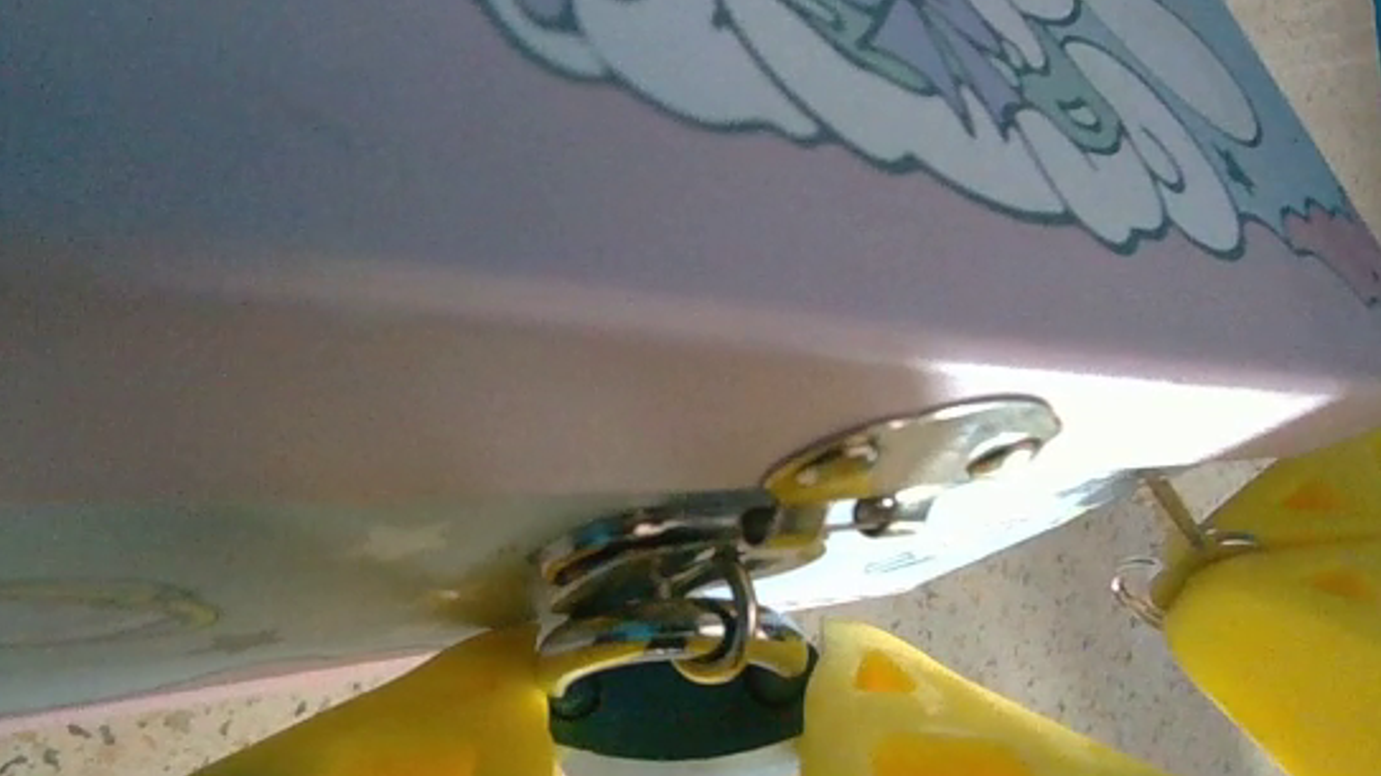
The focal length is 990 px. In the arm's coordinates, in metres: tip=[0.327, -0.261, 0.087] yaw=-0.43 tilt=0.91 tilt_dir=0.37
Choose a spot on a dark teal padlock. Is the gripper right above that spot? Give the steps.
Dark teal padlock: pixel (670, 721)
Spot straight below the gripper: (677, 688)
Offset right in the image: about -0.006 m
Offset up in the image: about -0.001 m
Image right, in the arm's axes = (cos(yaw), sin(yaw)) = (cos(-0.43), sin(-0.43)) = (0.909, -0.417)
Image up, in the arm's axes = (-sin(yaw), cos(yaw)) = (0.417, 0.909)
Move = offset right * image right + offset up * image up = -0.006 * (0.909, -0.417) + (-0.001) * (0.417, 0.909) = (-0.006, 0.002) m
Goal = tip + move = (0.327, -0.261) + (-0.006, 0.002) = (0.321, -0.259) m
Distance to move = sqrt((-0.006)^2 + 0.002^2) = 0.006 m
Lined up (within 0.02 m)? 0.006 < 0.02, so yes
